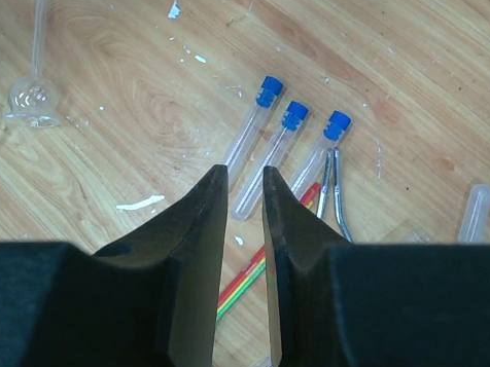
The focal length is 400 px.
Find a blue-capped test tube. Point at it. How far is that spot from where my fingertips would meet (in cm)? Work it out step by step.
Where the fingertips would meet: at (244, 176), depth: about 14.9 cm
Blue-capped test tube: at (279, 144), depth: about 26.2 cm
Forward = object depth - fingertip depth = 26.2 - 14.9 = 11.3 cm
Right of the fingertips: about 1.8 cm
Down from the fingertips: about -0.6 cm
Total distance = sqrt(forward^2 + right^2 + down^2) = sqrt(11.3^2 + 1.8^2 + (-0.6)^2) = 11.5 cm
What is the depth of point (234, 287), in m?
0.252
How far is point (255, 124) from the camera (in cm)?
26.7
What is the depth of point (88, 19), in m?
0.294
